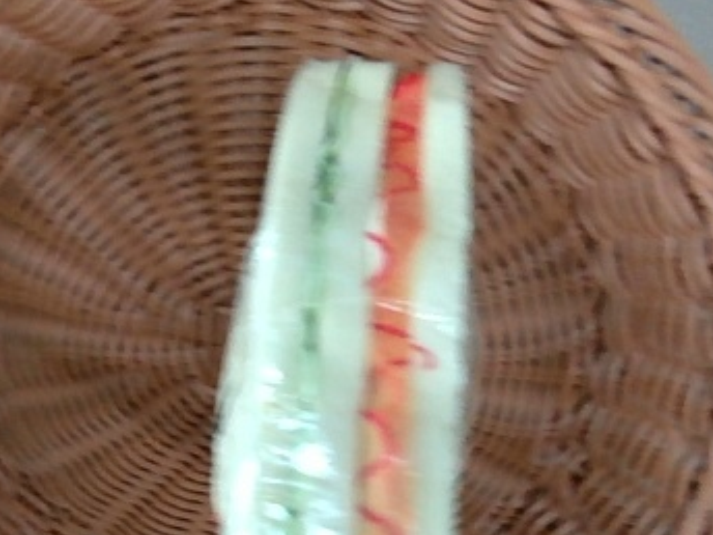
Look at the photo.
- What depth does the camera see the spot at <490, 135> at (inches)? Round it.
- That's 10 in.
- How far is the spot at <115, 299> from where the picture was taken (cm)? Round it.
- Its depth is about 27 cm.
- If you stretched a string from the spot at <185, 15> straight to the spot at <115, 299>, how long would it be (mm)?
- It comes to 96 mm.
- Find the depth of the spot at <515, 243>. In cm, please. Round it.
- The depth is 26 cm.
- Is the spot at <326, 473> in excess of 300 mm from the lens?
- no
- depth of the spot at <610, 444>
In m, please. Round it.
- That's 0.27 m.
